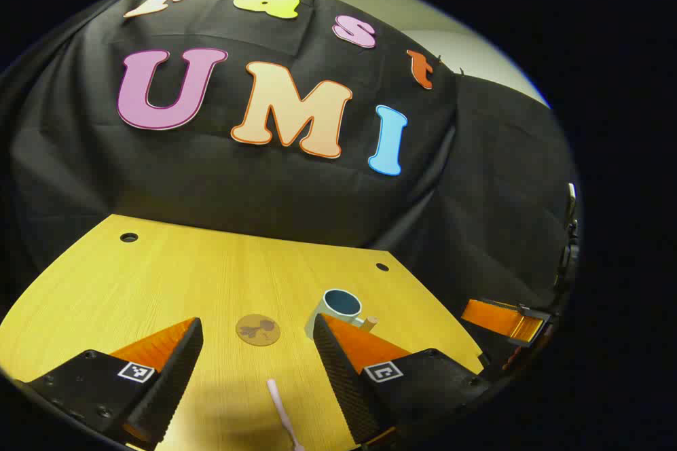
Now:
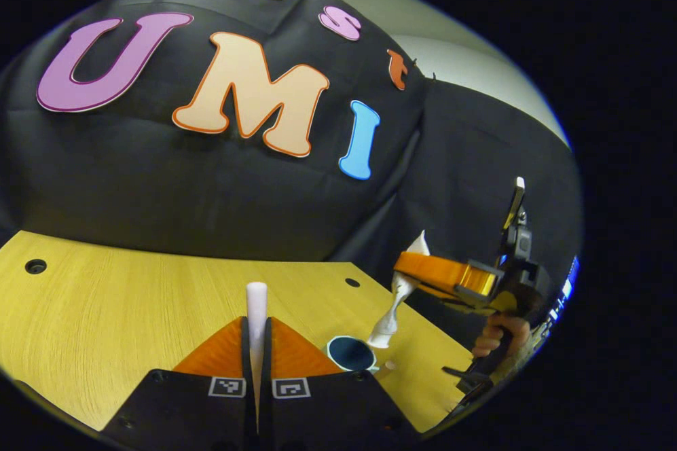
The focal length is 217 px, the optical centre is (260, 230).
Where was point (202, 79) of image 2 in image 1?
[248, 104]
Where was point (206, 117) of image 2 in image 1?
[255, 132]
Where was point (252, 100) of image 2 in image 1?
[288, 116]
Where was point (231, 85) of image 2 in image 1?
[270, 106]
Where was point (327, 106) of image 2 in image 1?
[353, 114]
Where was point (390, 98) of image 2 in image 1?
[417, 98]
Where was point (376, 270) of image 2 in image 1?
[417, 258]
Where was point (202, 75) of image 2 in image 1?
[247, 100]
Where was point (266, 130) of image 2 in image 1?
[302, 139]
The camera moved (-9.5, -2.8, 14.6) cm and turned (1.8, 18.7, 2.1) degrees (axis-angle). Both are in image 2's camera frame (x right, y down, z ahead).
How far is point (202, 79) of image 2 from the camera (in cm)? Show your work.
In image 1: (248, 104)
Lens distortion: too large to triangulate
Depth: about 32.2 cm
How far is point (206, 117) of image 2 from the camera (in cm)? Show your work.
In image 1: (255, 132)
Lens distortion: too large to triangulate
Depth: about 37.2 cm
